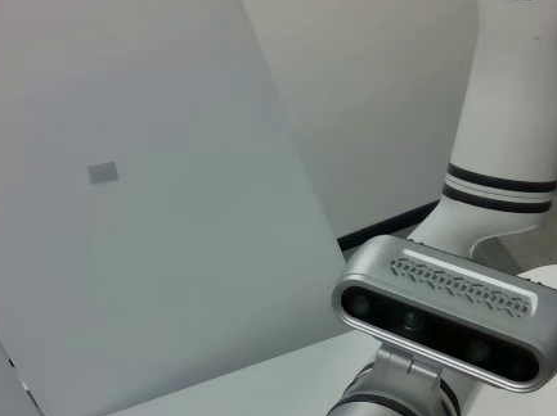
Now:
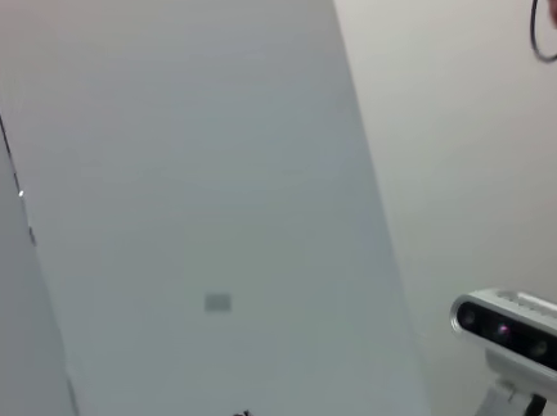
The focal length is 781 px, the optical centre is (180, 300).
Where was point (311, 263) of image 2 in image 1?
[192, 112]
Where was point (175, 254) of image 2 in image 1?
[44, 130]
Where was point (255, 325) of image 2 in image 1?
[146, 189]
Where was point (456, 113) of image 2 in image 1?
out of view
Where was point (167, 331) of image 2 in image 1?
[55, 214]
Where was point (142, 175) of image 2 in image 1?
out of view
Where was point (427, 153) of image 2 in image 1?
out of view
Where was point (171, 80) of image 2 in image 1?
out of view
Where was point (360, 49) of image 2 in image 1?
out of view
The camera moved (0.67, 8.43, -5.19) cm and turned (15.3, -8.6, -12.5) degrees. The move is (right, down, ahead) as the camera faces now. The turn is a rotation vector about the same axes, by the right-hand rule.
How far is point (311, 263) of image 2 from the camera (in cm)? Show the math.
Same point in image 1: (192, 112)
Lens distortion: small
Without the rotation = (192, 112) rotated by (-15.3, 8.6, 12.5) degrees = (326, 341)
Parallax in y = 341 - 263 = 78 px
Pixels from centre = 341 - 300 = 41 px
Depth = (focal length × move down - pixels from centre × move ahead) / parallax = (781 × 8.43 - 41 × (-5.19)) / 78 = (6583.83 - (-212.79)) / 78 = 6796.62 / 78 = 87.1 cm
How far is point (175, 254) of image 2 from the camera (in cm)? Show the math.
Same point in image 1: (44, 130)
Lens distortion: small
Without the rotation = (44, 130) rotated by (-15.3, 8.6, 12.5) degrees = (180, 329)
Parallax in y = 329 - 254 = 75 px
Pixels from centre = 329 - 300 = 29 px
Depth = (focal length × move down - pixels from centre × move ahead) / parallax = (781 × 8.43 - 29 × (-5.19)) / 75 = (6583.83 - (-150.51)) / 75 = 6734.34 / 75 = 89.8 cm
